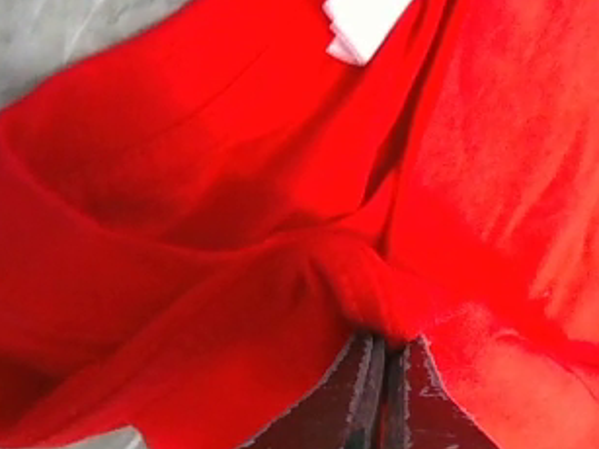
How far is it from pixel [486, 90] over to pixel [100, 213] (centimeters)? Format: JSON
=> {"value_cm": 11.1}
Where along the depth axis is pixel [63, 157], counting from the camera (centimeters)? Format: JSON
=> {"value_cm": 15.6}
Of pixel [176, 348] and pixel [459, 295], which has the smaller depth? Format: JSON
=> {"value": "pixel [176, 348]"}
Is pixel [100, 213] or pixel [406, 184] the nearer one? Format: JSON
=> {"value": "pixel [100, 213]"}
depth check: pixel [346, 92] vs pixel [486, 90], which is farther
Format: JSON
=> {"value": "pixel [486, 90]"}
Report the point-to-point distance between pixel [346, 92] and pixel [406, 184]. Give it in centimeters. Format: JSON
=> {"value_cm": 3.4}
